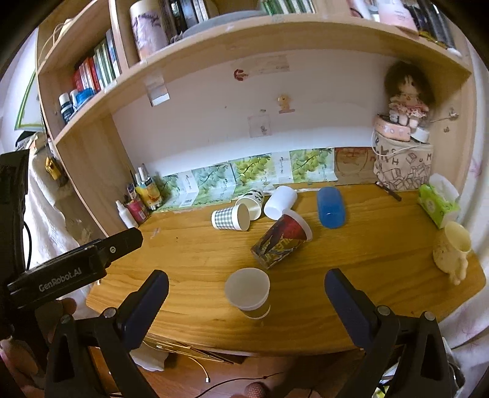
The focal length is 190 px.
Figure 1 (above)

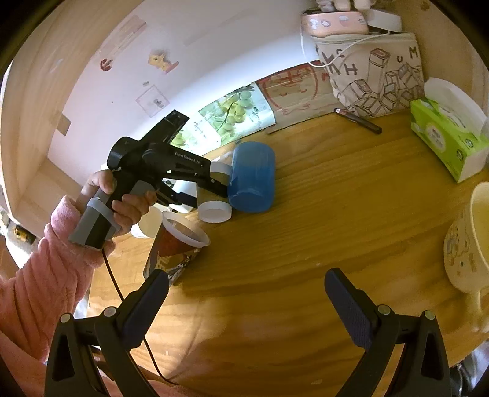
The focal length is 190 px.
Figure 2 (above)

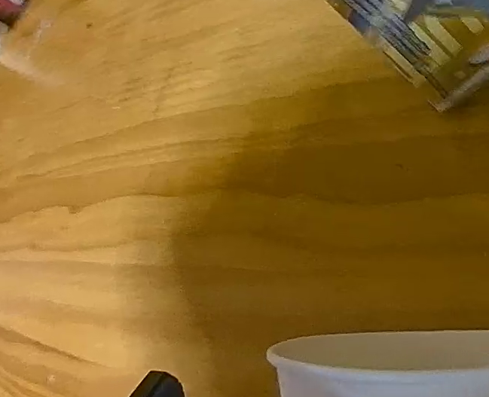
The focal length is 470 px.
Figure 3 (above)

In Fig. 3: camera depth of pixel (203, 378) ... 180 mm.
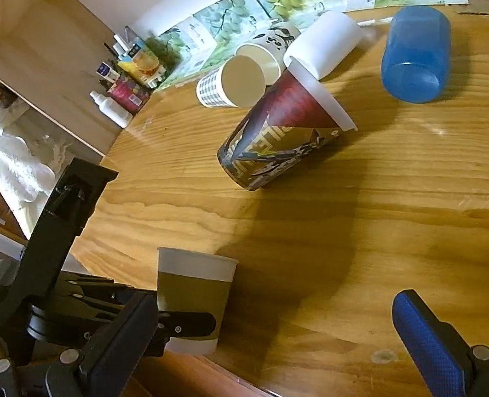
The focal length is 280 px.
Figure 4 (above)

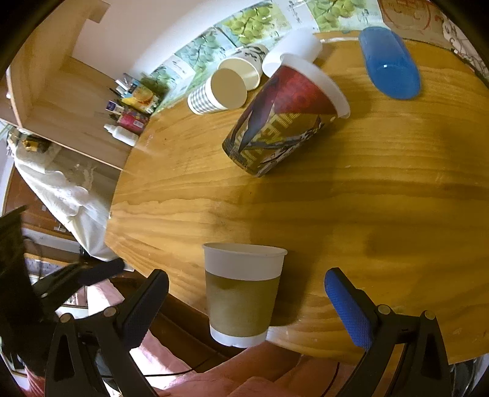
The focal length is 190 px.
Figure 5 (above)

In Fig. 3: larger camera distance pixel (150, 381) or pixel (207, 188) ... Pixel (207, 188).
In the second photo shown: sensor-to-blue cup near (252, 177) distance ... 253 mm.
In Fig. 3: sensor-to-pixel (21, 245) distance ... 302 mm.
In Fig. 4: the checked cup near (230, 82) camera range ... 336 mm.
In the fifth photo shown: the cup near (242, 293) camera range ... 125 mm.
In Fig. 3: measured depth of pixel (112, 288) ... 228 mm.
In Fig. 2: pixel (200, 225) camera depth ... 338 mm.
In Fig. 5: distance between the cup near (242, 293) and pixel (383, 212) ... 134 mm.
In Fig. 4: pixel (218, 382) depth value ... 949 mm.
